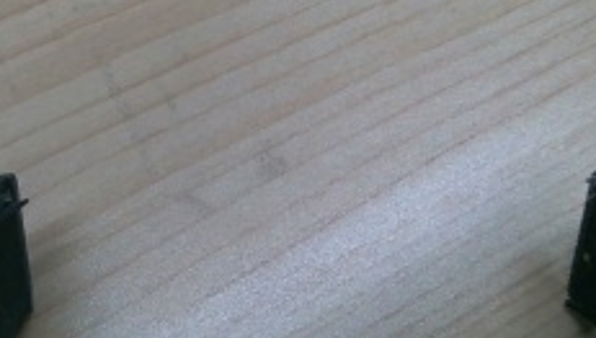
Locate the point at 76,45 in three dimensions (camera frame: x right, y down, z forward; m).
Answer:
(-0.048, -0.027, 0.117)

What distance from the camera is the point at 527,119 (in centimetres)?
11.7

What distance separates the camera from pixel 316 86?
0.117 meters

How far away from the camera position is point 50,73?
11.3 centimetres

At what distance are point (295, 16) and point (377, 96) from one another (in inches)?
1.04

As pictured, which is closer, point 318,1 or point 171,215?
point 171,215

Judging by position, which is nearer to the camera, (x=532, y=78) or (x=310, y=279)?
(x=310, y=279)

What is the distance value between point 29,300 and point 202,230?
3.2cm

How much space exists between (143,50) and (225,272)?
0.052 metres

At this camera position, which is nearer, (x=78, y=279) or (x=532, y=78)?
(x=78, y=279)

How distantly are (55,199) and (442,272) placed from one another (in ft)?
0.235

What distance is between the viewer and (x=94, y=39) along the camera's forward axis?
11.7cm

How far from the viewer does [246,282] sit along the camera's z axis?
0.098m

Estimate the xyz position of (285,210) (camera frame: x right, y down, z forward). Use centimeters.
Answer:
(-0.3, 0.8, 10.4)

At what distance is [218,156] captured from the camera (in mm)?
108

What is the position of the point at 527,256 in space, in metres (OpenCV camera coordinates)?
(0.040, 0.016, 0.104)

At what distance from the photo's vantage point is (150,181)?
104 mm

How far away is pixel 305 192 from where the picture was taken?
0.106 meters

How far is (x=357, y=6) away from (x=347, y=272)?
0.061 meters

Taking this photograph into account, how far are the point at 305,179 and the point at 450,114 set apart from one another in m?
0.033

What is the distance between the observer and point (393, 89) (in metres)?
0.118
